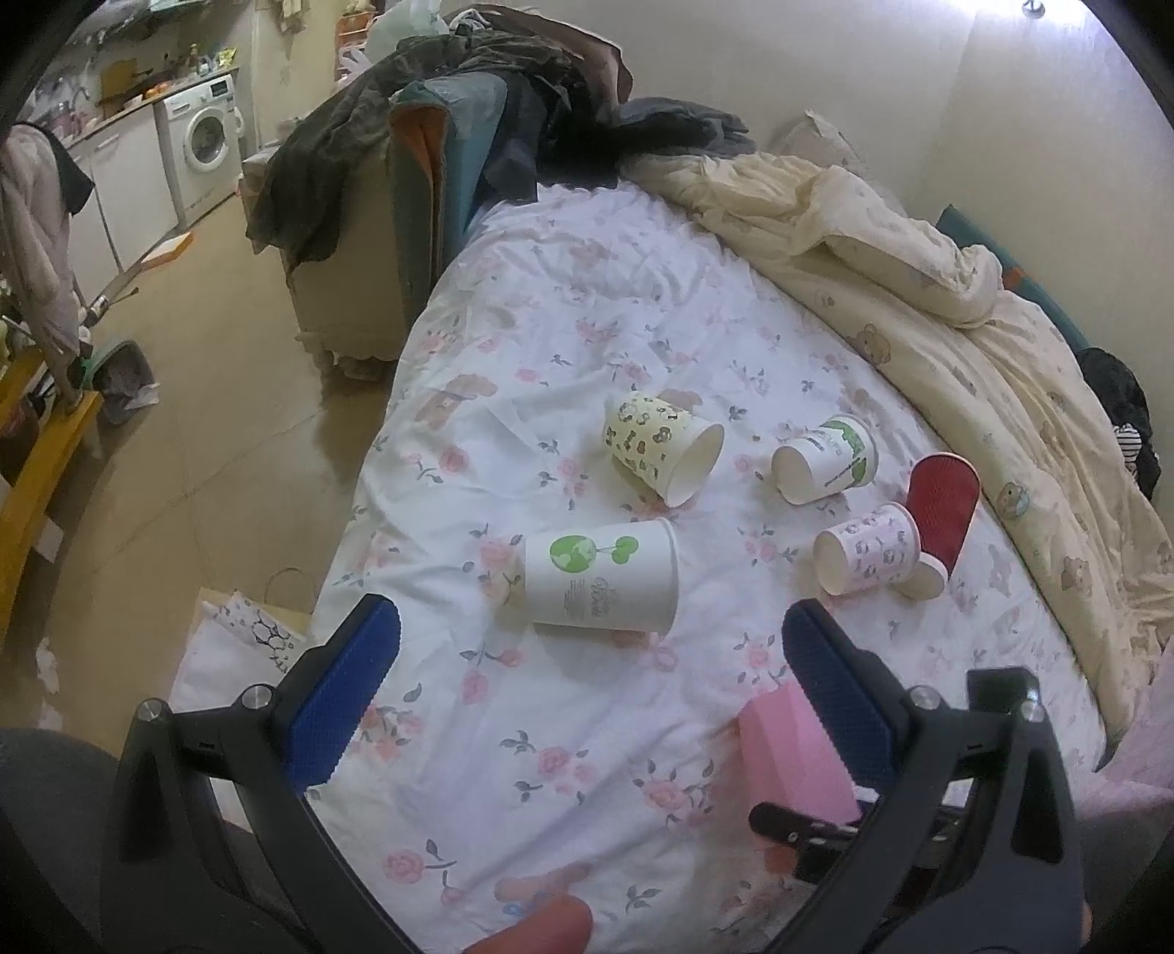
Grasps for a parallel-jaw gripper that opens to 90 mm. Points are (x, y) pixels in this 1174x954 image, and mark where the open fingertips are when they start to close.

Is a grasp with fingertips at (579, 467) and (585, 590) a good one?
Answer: No

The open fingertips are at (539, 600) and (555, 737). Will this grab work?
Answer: No

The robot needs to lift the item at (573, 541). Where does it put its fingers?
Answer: [[585, 525], [599, 641]]

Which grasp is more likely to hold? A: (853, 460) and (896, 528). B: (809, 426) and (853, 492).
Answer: B

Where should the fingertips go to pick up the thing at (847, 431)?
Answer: [[792, 432], [859, 498]]

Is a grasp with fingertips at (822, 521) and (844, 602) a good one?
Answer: Yes

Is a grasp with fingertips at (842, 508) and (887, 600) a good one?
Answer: Yes

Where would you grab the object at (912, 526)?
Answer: [[851, 511], [882, 591]]

